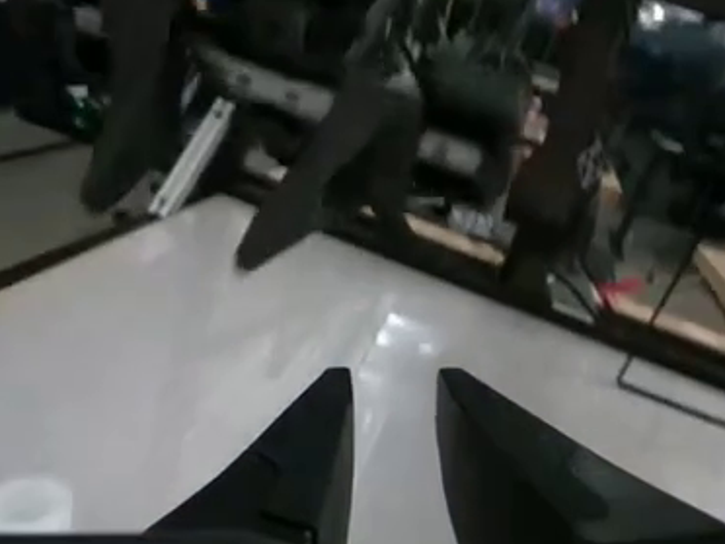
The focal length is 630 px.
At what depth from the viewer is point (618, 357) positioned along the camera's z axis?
2.160 feet

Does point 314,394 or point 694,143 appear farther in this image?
point 694,143

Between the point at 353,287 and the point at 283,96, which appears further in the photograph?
the point at 353,287

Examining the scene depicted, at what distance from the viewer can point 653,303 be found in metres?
0.745

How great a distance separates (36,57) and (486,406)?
2.786 ft

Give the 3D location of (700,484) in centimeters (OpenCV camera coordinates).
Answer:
(26.3, 16.5, 48.8)

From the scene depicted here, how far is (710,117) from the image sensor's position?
3.526m

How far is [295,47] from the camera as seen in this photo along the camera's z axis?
0.239 metres

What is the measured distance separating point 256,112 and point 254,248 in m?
0.073

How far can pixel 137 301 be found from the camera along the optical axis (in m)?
0.492

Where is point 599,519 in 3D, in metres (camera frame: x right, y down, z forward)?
(0.022, 0.023, 0.059)

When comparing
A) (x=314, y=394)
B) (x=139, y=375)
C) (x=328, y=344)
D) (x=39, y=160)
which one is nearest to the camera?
(x=314, y=394)

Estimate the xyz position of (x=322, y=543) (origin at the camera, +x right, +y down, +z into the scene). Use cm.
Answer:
(-0.4, 2.7, 6.2)

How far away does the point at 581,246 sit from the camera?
26.11 inches

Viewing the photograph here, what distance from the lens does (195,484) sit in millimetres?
342

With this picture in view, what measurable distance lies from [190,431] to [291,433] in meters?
0.324

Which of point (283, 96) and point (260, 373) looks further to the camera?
point (260, 373)

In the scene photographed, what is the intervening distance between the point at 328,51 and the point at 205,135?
49.3cm

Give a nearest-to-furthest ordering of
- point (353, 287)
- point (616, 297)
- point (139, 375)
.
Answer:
point (139, 375), point (353, 287), point (616, 297)

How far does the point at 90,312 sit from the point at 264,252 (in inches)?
12.00

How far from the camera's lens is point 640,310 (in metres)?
0.725

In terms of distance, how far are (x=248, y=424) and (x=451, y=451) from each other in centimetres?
32.6

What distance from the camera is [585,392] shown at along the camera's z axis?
1.864 ft
